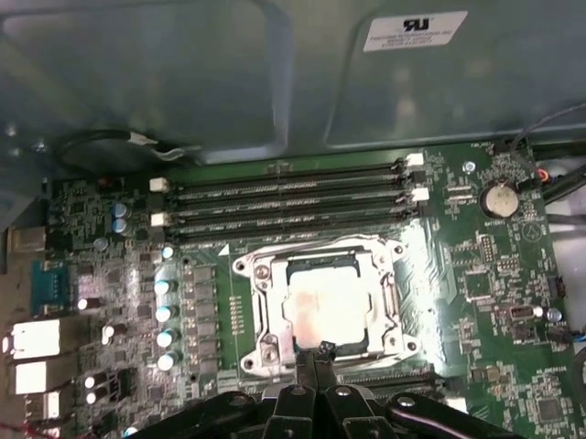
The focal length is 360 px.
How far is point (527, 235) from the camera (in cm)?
22.3
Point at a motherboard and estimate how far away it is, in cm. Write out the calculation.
Position in the image: (407, 258)
Opposite edges: (38, 289), (564, 289)
Span in the image = 564 - 38 = 526 px
Actual span ~ 30.7 cm
Distance = focal length * actual span / span in the image = 360 * 30.7 / 526 = 21.0 cm
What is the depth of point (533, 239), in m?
0.223
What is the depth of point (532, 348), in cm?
21.3
